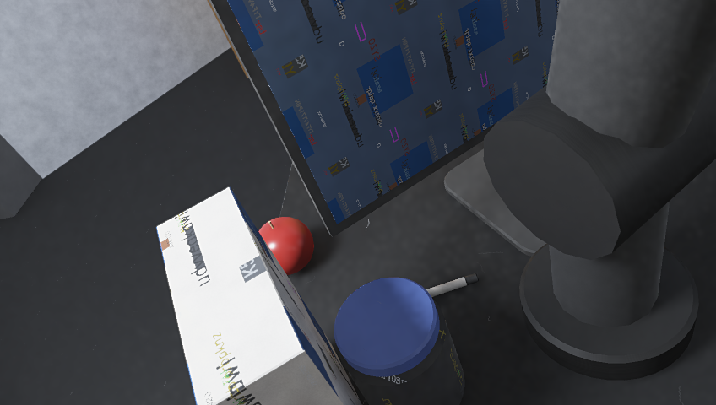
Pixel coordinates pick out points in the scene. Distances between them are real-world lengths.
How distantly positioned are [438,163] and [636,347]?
0.714 ft

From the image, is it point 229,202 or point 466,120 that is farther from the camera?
point 466,120

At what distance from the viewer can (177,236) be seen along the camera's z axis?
13.94 inches

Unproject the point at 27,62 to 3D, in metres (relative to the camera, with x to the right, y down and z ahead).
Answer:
(-1.410, -0.596, 2.261)

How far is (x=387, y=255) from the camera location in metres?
0.579

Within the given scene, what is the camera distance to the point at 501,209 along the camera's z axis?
561mm

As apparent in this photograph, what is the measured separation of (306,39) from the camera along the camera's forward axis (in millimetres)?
366

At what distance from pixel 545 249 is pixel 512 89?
0.490 ft

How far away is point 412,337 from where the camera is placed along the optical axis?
1.221ft

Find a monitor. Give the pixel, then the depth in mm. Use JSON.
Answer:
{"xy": [393, 93], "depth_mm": 424}

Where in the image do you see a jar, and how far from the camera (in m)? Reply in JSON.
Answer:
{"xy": [398, 345], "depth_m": 0.371}

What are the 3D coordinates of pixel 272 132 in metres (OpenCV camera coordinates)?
(-0.343, -0.279, 2.123)

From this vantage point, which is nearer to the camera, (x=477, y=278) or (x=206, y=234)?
(x=206, y=234)

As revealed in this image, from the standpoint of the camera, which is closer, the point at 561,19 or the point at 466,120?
the point at 561,19

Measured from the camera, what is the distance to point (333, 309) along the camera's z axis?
549 millimetres

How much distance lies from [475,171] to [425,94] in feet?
0.651

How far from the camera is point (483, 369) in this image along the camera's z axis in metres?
0.454

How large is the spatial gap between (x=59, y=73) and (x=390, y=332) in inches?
97.85

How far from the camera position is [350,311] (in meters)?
0.404
